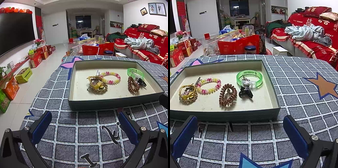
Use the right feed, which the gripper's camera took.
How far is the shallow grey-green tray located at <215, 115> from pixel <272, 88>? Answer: 13.7 cm.
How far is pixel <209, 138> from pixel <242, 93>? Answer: 12.5 cm.
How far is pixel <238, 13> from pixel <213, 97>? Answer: 593.5 cm.
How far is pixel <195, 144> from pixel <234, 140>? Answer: 7.4 cm.
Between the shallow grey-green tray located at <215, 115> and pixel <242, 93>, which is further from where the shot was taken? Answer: Pixel <242, 93>.
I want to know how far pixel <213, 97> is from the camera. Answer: 23.9 cm.
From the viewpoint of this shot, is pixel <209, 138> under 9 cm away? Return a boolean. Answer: False
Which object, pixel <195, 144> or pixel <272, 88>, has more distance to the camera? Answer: Pixel <272, 88>.
